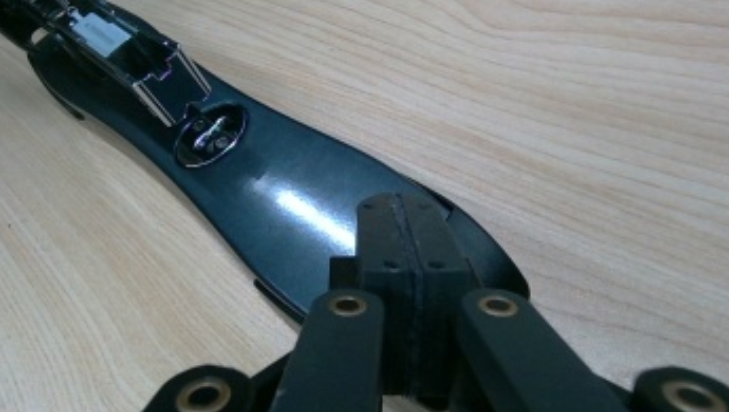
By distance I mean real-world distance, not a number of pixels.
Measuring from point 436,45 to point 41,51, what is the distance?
16.8 cm

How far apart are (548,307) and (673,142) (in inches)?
2.44

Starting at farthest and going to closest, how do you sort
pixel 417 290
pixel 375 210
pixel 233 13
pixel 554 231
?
1. pixel 233 13
2. pixel 554 231
3. pixel 375 210
4. pixel 417 290

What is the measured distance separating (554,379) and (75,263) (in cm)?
16.1

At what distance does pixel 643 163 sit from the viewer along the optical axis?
0.425 feet

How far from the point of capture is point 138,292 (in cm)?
14.5

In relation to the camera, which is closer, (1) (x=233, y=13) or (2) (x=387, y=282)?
(2) (x=387, y=282)

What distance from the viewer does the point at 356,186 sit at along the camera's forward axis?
12.4cm

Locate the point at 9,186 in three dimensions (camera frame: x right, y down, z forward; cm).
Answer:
(-14.9, -0.8, 18.8)

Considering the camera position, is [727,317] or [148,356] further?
[148,356]

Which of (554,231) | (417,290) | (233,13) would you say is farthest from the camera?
(233,13)

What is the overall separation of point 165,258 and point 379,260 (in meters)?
0.10

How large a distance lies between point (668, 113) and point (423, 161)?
0.239 feet

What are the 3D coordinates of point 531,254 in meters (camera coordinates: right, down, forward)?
(0.044, 0.013, 0.123)

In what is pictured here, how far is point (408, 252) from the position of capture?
0.268 ft

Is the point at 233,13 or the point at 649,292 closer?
the point at 649,292

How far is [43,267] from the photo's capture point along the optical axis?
16.0 cm

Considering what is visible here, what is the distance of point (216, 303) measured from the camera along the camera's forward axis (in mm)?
137

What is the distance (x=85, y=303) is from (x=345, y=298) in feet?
0.39

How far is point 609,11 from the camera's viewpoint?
162 millimetres

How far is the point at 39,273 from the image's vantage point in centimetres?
15.9

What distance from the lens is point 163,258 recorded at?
15.0cm

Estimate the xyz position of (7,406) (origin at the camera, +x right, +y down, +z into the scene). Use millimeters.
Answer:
(-107, 60, 134)
